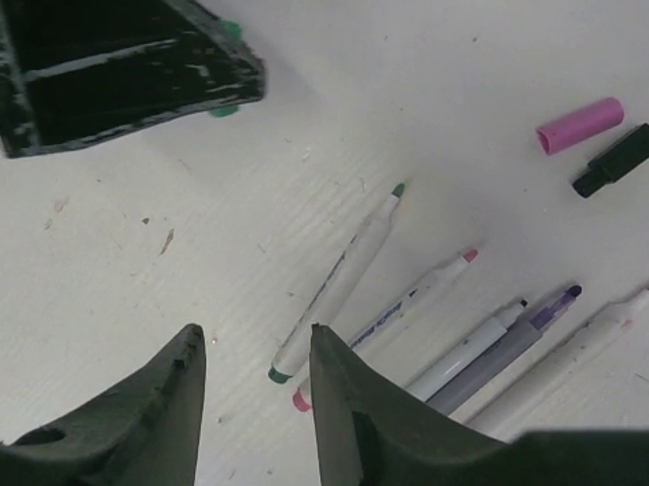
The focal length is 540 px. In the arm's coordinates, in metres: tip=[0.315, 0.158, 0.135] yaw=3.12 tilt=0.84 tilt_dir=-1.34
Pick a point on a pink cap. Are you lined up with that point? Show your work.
Pink cap: at (605, 114)
Where the gripper would land if it went straight down: (322, 292)
Gap right in the picture ≈ 0.116 m
Gap up in the picture ≈ 0.078 m
Picture right, in the arm's axes = (cos(yaw), sin(yaw)) = (cos(3.12), sin(3.12)) = (-1.000, 0.022)
Picture up, in the arm's axes = (-sin(yaw), cos(yaw)) = (-0.022, -1.000)
Move = gap right * picture right + gap up * picture up = 0.116 * (-1.000, 0.022) + 0.078 * (-0.022, -1.000) = (-0.118, -0.075) m
New position = tip + move = (0.315, 0.158) + (-0.118, -0.075) = (0.197, 0.083) m
Distance to move = sqrt((-0.118)^2 + (-0.075)^2) = 0.140 m
Lined up (within 0.02 m)? 0.140 >= 0.02, so no
